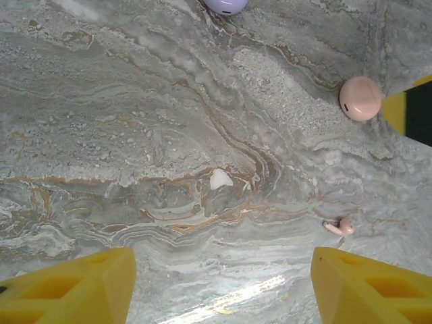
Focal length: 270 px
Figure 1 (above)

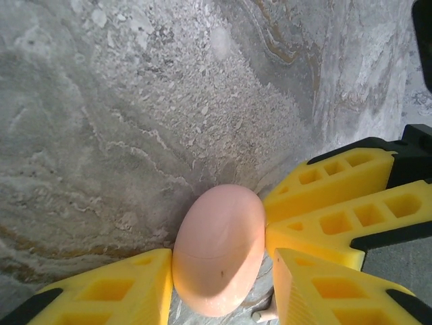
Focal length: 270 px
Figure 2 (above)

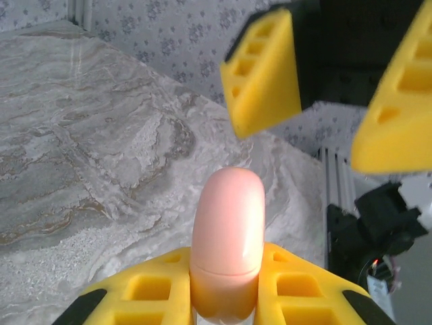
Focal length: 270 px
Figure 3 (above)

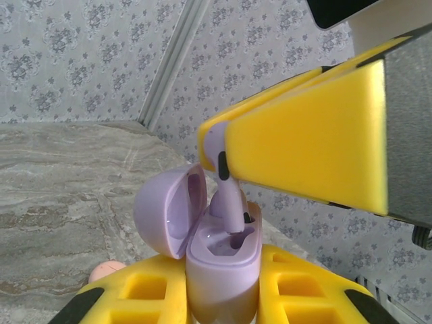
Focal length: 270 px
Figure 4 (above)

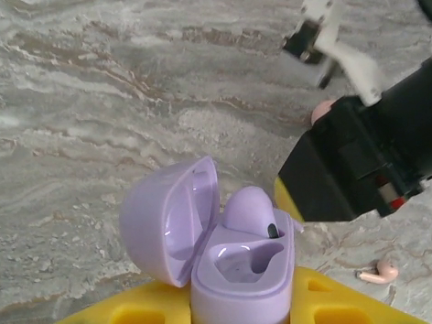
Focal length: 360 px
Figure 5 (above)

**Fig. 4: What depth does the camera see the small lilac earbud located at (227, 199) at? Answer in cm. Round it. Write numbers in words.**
Seven centimetres.

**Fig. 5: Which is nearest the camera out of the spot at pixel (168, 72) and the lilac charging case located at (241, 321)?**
The lilac charging case located at (241, 321).

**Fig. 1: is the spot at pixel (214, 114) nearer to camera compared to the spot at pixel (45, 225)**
No.

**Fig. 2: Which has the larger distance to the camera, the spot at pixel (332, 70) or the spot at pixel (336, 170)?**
The spot at pixel (332, 70).

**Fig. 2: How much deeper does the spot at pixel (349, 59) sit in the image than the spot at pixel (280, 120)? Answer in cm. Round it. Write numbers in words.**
Seven centimetres.

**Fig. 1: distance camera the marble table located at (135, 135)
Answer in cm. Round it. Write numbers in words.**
Twenty-one centimetres.

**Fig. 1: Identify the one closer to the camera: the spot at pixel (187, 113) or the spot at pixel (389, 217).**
The spot at pixel (187, 113).

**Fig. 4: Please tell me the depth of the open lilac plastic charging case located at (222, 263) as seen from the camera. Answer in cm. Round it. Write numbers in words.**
Six centimetres.

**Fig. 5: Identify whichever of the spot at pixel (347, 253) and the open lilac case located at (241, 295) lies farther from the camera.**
The spot at pixel (347, 253).

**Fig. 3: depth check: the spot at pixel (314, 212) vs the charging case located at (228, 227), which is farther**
The spot at pixel (314, 212).

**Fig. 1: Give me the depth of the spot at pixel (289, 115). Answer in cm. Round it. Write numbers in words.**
Twenty-seven centimetres.

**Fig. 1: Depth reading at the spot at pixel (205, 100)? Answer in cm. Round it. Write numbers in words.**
Twenty-four centimetres.

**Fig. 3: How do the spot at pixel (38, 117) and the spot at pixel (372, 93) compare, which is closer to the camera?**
The spot at pixel (372, 93).

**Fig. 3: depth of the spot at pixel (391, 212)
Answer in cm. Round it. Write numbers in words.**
Thirty-seven centimetres.

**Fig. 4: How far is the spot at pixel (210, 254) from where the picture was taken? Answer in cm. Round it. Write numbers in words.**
Seven centimetres.

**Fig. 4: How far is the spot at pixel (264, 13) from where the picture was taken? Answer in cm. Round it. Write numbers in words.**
Sixty-five centimetres.

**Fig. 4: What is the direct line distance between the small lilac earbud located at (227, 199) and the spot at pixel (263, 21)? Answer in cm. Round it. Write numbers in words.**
Sixty-nine centimetres.

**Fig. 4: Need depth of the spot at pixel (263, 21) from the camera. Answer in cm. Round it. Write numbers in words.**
Sixty-five centimetres.

